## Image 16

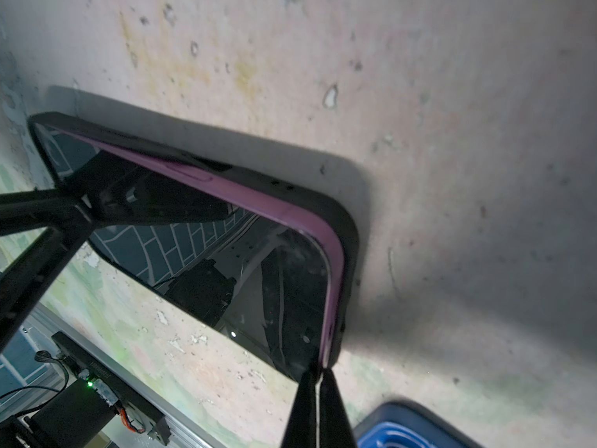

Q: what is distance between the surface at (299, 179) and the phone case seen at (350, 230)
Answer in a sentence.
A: The distance separating the surface at (299, 179) and the phone case seen at (350, 230) is roughly 2.0 centimetres.
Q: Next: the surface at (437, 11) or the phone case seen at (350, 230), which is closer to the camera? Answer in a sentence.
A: Between the surface at (437, 11) and the phone case seen at (350, 230), the one closer to the camera is the surface at (437, 11).
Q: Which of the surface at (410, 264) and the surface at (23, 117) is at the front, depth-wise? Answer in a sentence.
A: Of the surface at (410, 264) and the surface at (23, 117), the camera is closer to the surface at (410, 264).
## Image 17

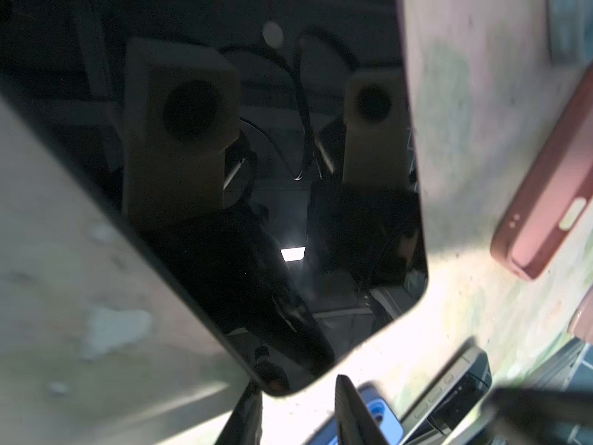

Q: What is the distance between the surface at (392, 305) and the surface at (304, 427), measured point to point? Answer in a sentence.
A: The segment joining the surface at (392, 305) and the surface at (304, 427) has a length of 6.8 centimetres.
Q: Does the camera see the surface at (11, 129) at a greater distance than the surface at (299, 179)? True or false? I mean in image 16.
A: True.
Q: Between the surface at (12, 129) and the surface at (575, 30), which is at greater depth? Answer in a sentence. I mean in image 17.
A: Between the surface at (12, 129) and the surface at (575, 30), the object deeper in the scene is the surface at (575, 30).
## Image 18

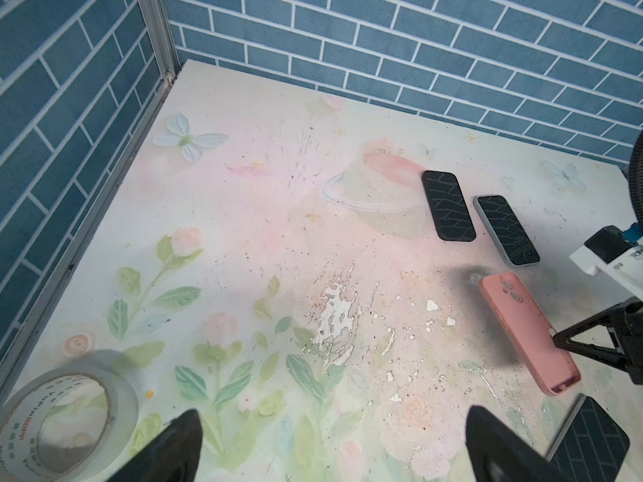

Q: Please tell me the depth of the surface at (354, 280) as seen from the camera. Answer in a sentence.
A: The estimated depth of the surface at (354, 280) from the camera is 40.2 centimetres.
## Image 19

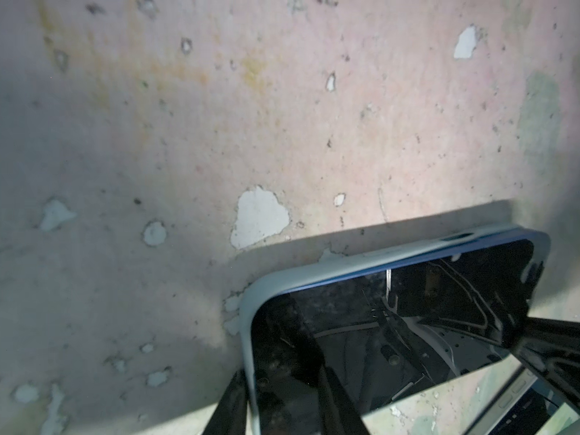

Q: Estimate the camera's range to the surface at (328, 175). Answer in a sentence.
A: The distance from the camera to the surface at (328, 175) is 8.8 centimetres.
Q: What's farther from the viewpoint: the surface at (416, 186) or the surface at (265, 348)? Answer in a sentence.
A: Seen from the camera, of the surface at (416, 186) and the surface at (265, 348) the further one is the surface at (416, 186).
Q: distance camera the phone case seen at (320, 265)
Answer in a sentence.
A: The phone case seen at (320, 265) is at a depth of 9.0 centimetres.
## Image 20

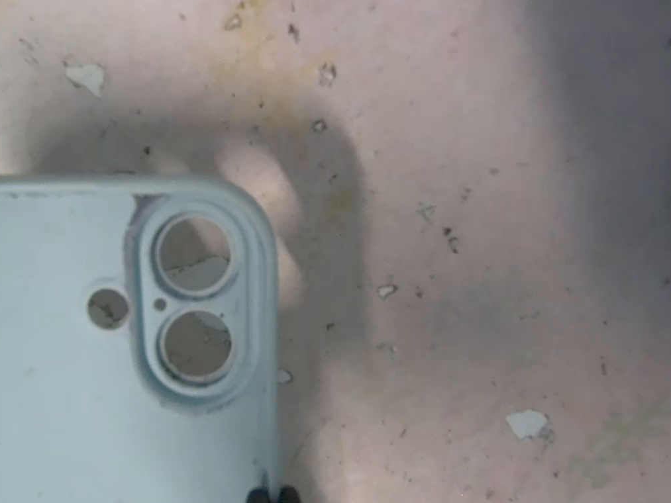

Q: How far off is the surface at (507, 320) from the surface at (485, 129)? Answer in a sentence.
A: The surface at (485, 129) and the surface at (507, 320) sit about 4.9 centimetres from each other.
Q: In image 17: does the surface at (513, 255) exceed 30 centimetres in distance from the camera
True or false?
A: False.
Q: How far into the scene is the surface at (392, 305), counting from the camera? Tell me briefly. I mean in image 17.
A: The scene depth at the surface at (392, 305) is 11.7 centimetres.
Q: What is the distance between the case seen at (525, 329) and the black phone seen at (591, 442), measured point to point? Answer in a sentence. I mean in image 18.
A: The vector from the case seen at (525, 329) to the black phone seen at (591, 442) has a length of 18.4 centimetres.
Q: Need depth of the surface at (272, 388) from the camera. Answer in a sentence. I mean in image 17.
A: The image puts the surface at (272, 388) at a depth of 9.3 centimetres.
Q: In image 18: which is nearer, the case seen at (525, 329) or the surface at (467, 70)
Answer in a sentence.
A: Between the surface at (467, 70) and the case seen at (525, 329), the nearer to the camera turns out to be the case seen at (525, 329).
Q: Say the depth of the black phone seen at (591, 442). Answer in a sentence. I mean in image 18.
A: From the look of it, the black phone seen at (591, 442) is 33.1 centimetres from the camera.
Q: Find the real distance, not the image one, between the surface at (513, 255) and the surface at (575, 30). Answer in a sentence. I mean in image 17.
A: Measured in 3D, the distance from the surface at (513, 255) to the surface at (575, 30) is 11.0 centimetres.
